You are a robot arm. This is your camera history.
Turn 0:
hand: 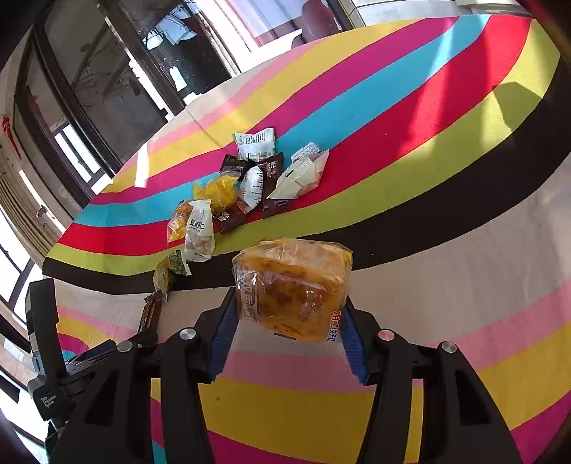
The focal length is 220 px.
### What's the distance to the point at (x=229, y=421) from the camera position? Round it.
I'd estimate 0.10 metres.

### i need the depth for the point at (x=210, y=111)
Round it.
About 0.31 metres.

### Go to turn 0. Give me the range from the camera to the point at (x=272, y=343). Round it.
The camera is 0.14 metres from the point at (x=272, y=343).

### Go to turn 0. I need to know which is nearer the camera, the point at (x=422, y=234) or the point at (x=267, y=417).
That's the point at (x=267, y=417).

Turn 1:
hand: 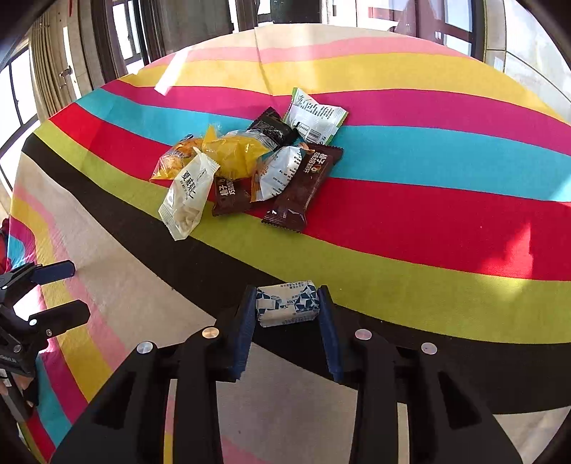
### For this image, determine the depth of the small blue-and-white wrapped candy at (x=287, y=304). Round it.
Around 0.11 metres.

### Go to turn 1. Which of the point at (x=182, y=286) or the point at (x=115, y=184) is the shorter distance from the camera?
Pretty sure it's the point at (x=182, y=286).

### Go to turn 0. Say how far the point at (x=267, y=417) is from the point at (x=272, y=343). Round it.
It comes to 0.05 metres.

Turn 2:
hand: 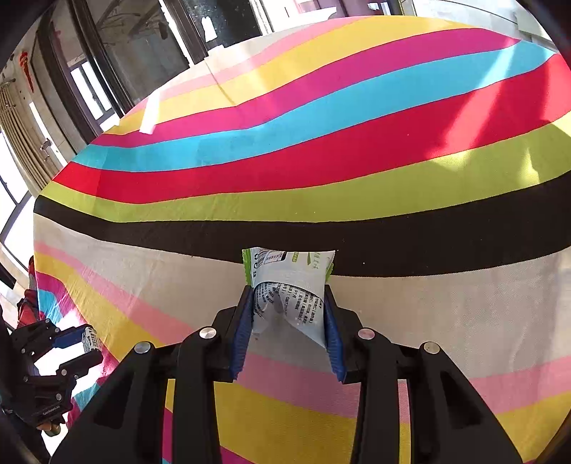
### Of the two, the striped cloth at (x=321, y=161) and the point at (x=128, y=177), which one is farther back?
Looks like the point at (x=128, y=177).

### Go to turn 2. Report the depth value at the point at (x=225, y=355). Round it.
I'd say 0.07 metres.

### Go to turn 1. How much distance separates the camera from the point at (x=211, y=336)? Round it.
Somewhere near 0.07 metres.

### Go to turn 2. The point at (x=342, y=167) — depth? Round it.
Roughly 0.19 metres from the viewpoint.

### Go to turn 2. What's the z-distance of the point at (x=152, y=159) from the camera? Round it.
It's roughly 0.36 metres from the lens.

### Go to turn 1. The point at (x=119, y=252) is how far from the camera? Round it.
The depth is 0.17 metres.

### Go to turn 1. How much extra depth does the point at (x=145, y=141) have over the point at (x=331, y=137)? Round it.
About 0.08 metres further away.

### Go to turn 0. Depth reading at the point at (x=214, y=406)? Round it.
Estimated at 0.11 metres.

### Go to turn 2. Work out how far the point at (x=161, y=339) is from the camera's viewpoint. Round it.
Roughly 0.14 metres from the viewpoint.

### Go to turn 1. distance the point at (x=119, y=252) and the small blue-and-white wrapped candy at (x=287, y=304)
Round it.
approx 0.17 metres

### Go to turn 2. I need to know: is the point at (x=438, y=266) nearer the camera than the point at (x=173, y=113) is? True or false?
true

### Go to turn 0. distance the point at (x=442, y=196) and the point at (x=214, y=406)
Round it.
It comes to 0.22 metres.

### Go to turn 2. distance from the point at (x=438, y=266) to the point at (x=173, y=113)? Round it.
Just about 0.44 metres.

